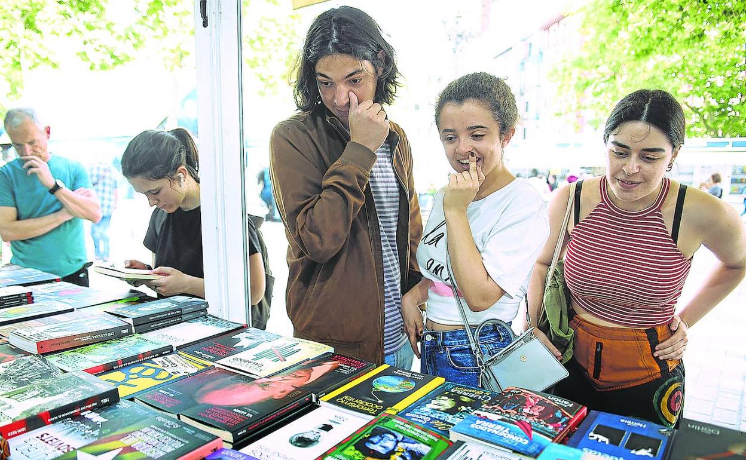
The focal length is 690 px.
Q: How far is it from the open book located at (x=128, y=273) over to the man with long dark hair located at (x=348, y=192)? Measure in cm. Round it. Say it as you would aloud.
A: Seventy-two centimetres
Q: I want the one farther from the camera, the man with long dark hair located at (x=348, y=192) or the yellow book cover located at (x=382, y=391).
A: The man with long dark hair
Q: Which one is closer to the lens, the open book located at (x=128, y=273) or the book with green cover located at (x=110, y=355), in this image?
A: The book with green cover
